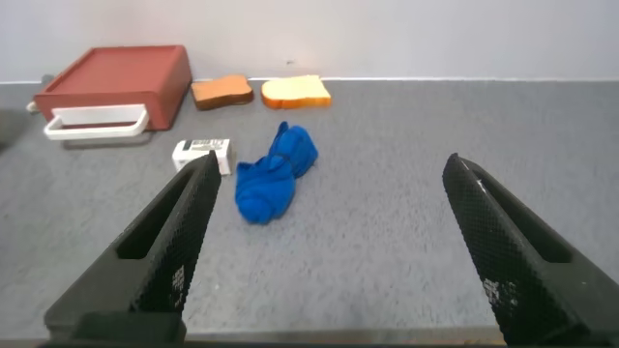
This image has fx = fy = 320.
Depth check: which is nearer the camera, the blue cloth at pixel column 273, row 174 or the point at column 297, row 96?
blue cloth at pixel column 273, row 174
Depth check: which is nearer the camera, the point at column 282, row 333 or the point at column 158, row 188?
point at column 282, row 333
Depth check: which is nearer the camera, the point at column 231, row 231 or the point at column 522, row 73?
point at column 231, row 231
Depth check: which is nearer the camera, the point at column 231, row 150 or the point at column 512, row 33?
point at column 231, row 150
how far is the blue cloth at pixel column 273, row 174 from the point at column 231, row 150 in real life
Use m. Just the number.
0.116
